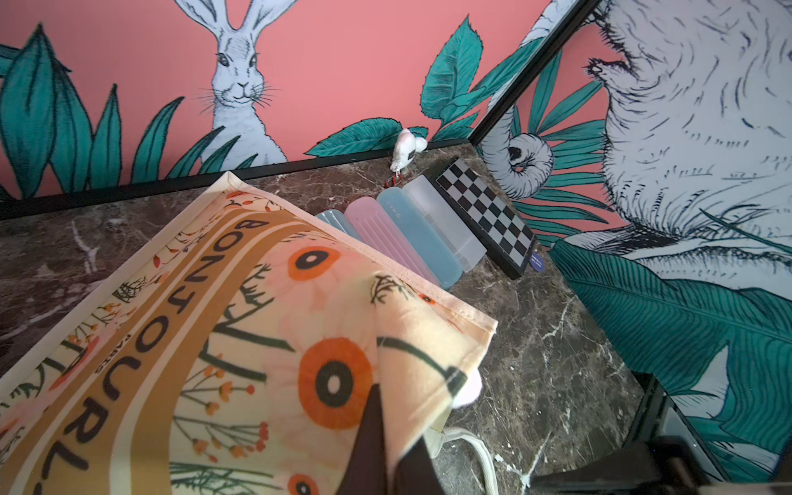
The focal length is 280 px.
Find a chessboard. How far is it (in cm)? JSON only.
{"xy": [493, 220], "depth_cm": 64.2}
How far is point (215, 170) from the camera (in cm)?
46.4
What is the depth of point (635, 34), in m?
0.548
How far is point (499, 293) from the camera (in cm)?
58.6
